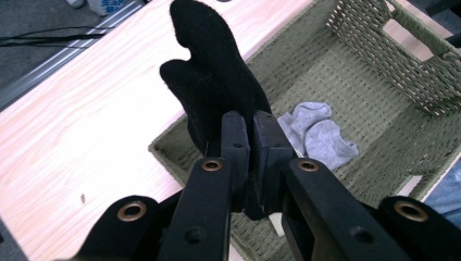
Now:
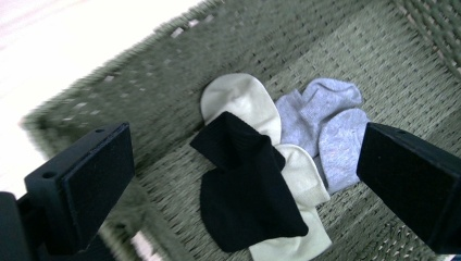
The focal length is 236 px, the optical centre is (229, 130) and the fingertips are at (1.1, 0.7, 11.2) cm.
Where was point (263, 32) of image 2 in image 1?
[261, 78]
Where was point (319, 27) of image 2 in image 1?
[298, 68]
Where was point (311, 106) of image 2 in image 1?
[296, 121]
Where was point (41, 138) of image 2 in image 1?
[157, 154]
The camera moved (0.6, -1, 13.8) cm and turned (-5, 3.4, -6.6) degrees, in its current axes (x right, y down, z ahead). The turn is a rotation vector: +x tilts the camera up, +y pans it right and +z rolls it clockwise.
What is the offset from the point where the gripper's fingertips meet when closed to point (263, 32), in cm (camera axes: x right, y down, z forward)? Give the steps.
In image 1: (261, 78)
Lens distortion: small
Without the rotation = (261, 78) rotated by (5, -3.4, 6.6) degrees = (254, 60)
Shift in y = 60 − 32 = 28 px
Pixels from centre = 60 − 130 = -70 px
Depth = (focal length × move down − pixels from centre × move ahead) ÷ shift = (236 × (-1) − (-70) × 13.8) ÷ 28 = (-236 − (-966)) ÷ 28 = 730 ÷ 28 = 26.1 cm
Right of the camera = (x − centre x) × depth ÷ focal length = (263 − 229) × 26.1 ÷ 236 = 3.8 cm
Down from the camera = (y − centre y) × depth ÷ focal length = (32 − 130) × 26.1 ÷ 236 = -10.8 cm
Offset = (right, down, depth) − fingertips = (3.8, -10.8, 26.1) − (1.1, 0.7, 11.2) = (2.7, -11.5, 14.9) cm
Is that point where the fingertips would close? no
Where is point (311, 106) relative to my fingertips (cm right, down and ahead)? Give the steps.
In image 1: (296, 121)
Lens distortion: small
Without the rotation = (296, 121) rotated by (5, -3.4, 6.6) degrees = (283, 108)
Shift in x = 283 − 311 = -28 px
Pixels from centre = 283 − 229 = 54 px
Depth = (focal length × move right − pixels from centre × move ahead) ÷ shift = (236 × 0.6 − 54 × 13.8) ÷ (-28) = (141.6 − 745.2) ÷ (-28) = -603.6 ÷ (-28) = 21.6 cm
Right of the camera = (x − centre x) × depth ÷ focal length = (311 − 229) × 21.6 ÷ 236 = 7.5 cm
Down from the camera = (y − centre y) × depth ÷ focal length = (106 − 130) × 21.6 ÷ 236 = -2.2 cm
Offset = (right, down, depth) − fingertips = (7.5, -2.2, 21.6) − (1.1, 0.7, 11.2) = (6.4, -2.9, 10.4) cm
Is that point where the fingertips would close? no
